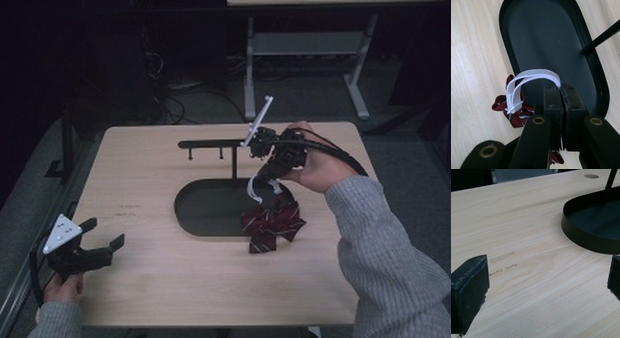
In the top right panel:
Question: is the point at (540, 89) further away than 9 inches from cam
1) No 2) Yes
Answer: 2

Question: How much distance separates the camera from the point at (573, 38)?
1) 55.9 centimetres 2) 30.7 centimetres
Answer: 2

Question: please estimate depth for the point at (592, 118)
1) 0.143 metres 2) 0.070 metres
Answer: 2

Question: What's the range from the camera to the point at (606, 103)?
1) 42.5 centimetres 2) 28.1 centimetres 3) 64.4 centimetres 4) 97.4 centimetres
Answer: 2

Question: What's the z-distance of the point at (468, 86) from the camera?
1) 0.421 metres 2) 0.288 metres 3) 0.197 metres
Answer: 2

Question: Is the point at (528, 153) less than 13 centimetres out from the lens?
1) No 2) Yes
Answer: 2

